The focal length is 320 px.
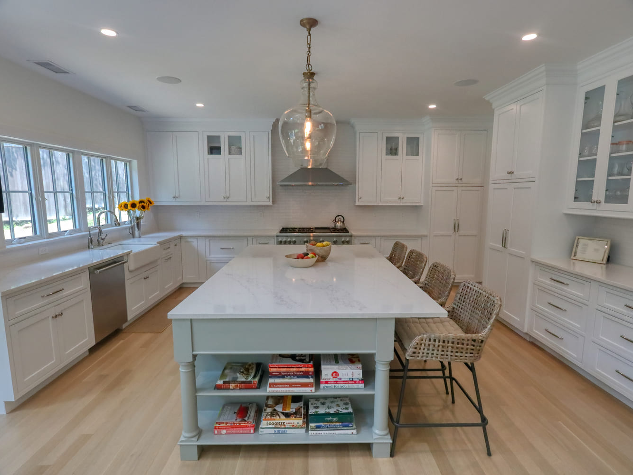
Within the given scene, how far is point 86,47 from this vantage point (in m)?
2.44

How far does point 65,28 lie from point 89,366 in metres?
2.61

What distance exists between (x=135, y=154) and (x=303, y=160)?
3.51 meters

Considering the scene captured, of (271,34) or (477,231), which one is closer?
(271,34)

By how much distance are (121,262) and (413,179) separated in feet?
13.5

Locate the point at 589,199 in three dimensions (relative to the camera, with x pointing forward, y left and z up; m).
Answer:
(2.76, -2.40, 0.34)

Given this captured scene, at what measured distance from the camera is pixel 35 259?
116 inches

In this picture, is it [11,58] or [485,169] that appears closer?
[11,58]

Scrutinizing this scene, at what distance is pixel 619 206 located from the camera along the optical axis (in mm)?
2464

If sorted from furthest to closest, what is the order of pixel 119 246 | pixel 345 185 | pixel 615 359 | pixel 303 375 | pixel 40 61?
pixel 345 185 → pixel 119 246 → pixel 40 61 → pixel 615 359 → pixel 303 375

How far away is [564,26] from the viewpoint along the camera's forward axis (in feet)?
6.95

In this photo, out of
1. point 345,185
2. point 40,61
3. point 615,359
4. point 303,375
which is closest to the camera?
point 303,375

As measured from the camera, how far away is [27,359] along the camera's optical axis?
7.39ft

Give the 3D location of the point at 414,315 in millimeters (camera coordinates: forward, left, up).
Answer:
(1622, -505, -400)

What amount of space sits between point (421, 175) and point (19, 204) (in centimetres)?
486

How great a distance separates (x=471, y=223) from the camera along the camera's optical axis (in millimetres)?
4890

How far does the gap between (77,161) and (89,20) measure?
6.43 ft

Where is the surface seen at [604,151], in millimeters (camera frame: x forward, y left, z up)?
(2591, -2387, 709)

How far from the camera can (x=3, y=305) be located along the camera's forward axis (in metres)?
2.06

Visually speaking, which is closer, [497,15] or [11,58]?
[497,15]

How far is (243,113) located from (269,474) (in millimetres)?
4193

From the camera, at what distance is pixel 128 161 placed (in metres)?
4.67

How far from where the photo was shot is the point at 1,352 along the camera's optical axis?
2.11 meters
